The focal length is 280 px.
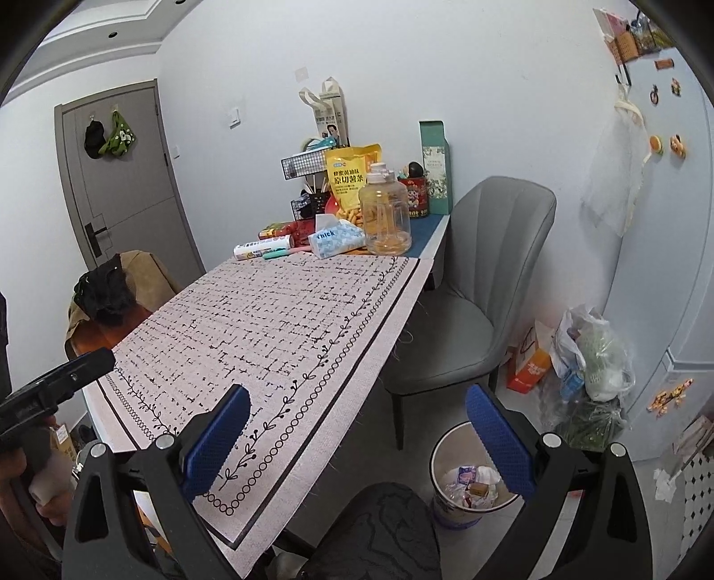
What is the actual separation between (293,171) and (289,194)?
25.8 centimetres

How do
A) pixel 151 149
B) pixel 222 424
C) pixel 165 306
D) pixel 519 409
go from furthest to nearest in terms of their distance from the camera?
pixel 151 149
pixel 519 409
pixel 165 306
pixel 222 424

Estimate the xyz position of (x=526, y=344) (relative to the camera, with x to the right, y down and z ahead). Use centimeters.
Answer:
(74.5, 16.7, 103.3)

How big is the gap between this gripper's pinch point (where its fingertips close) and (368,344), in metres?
0.293

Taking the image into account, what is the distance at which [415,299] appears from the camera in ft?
1.667

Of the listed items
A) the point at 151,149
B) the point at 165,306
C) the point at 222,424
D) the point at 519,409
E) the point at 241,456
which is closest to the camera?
the point at 222,424

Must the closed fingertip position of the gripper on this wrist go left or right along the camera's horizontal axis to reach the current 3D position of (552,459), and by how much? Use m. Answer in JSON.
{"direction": "right", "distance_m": 0.056}

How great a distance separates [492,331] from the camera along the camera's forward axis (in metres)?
0.813

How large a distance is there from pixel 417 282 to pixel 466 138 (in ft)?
2.190

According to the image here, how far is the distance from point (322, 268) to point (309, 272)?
0.035 metres

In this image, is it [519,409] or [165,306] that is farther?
[519,409]

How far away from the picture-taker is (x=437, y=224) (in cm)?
85.3

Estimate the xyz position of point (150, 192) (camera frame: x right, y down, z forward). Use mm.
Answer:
(-1499, -823, 1444)

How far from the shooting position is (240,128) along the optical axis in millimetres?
1150

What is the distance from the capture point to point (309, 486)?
0.809 feet

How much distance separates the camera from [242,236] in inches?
62.62

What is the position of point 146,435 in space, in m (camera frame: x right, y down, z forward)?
(-0.327, 0.201, 0.296)

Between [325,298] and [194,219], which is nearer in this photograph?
[325,298]

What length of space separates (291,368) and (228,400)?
314 mm

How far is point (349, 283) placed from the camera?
1.938 feet

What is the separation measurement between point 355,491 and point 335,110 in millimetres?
1452

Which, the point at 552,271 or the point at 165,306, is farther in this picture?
the point at 552,271

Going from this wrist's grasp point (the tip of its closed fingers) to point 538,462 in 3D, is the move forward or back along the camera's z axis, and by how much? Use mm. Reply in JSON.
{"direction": "back", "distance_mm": 70}

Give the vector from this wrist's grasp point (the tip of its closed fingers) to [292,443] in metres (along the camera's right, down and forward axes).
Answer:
(-0.078, 0.126, 0.160)

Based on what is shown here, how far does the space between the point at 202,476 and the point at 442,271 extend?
1.096 meters

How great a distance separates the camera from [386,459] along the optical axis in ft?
3.110

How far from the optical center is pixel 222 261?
6.014 ft
